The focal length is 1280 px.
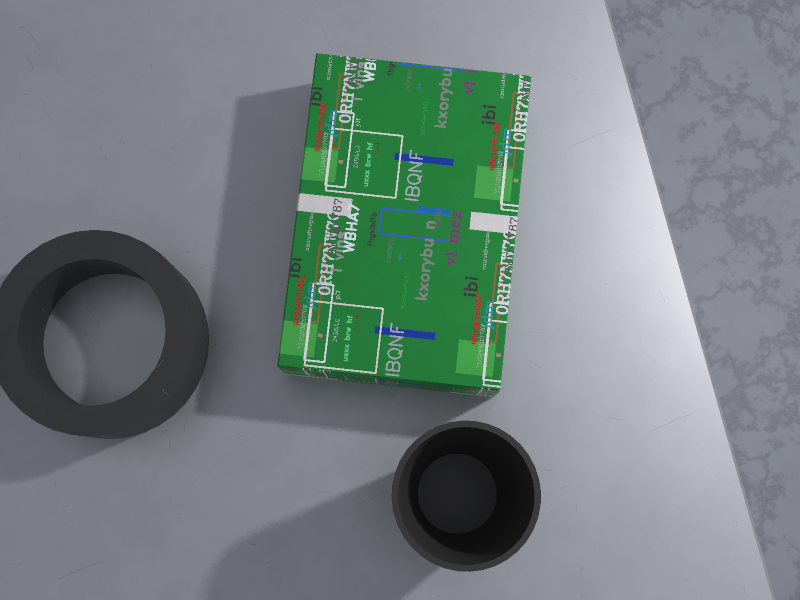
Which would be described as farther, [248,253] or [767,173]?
[767,173]

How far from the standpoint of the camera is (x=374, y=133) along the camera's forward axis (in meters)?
0.672

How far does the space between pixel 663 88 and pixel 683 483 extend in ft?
3.201

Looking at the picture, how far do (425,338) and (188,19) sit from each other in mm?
237

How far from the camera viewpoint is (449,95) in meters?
0.674

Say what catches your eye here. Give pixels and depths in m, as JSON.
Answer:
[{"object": "box", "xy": [405, 225], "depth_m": 0.665}]

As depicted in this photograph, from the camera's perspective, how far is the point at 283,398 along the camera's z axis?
702 millimetres

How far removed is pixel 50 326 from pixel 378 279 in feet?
0.622

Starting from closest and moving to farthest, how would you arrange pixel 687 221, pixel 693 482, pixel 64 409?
pixel 64 409, pixel 693 482, pixel 687 221

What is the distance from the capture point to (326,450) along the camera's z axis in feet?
2.290

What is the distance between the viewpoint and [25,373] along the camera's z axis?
0.656 m

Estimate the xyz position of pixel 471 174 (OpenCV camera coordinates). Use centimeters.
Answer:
(3.7, -6.5, 66.9)

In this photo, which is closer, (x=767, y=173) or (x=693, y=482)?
(x=693, y=482)

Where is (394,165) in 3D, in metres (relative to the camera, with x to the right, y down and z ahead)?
(-0.003, -0.070, 0.669)

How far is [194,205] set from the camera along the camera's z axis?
0.717m

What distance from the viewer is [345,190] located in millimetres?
667

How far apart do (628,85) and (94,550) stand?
15.44 inches

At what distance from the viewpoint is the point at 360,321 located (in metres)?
0.658
